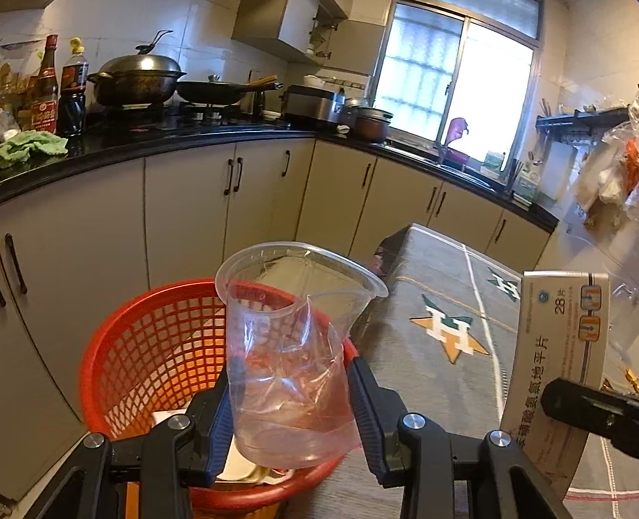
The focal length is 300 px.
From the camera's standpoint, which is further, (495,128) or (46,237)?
(495,128)

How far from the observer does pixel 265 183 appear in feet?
4.020

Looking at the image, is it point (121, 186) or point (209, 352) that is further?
point (121, 186)

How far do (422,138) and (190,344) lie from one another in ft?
6.852

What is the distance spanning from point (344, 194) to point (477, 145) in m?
1.089

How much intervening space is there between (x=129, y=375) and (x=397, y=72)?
2347 millimetres

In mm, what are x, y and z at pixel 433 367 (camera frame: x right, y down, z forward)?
(105, 95, 241)

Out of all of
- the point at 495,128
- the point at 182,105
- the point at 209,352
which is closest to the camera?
the point at 209,352

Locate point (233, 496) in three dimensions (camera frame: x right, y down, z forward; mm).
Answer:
(-41, 116, 107)

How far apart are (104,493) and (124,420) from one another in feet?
0.585

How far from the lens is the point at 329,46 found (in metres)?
1.740

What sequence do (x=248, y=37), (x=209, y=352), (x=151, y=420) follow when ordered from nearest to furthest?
(x=151, y=420) → (x=209, y=352) → (x=248, y=37)

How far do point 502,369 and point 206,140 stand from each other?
33.62 inches

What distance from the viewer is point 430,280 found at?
1.295 feet

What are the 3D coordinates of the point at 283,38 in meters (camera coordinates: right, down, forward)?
(-0.161, -1.172, 1.235)

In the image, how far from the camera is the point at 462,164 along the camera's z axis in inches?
68.41

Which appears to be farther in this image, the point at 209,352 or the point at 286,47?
the point at 286,47

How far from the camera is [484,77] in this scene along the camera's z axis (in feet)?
5.154

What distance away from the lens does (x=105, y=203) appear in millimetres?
512

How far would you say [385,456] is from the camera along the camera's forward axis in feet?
0.208

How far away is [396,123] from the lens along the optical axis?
6.542 feet

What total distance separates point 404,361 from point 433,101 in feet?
7.137

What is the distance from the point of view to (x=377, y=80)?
1840 millimetres
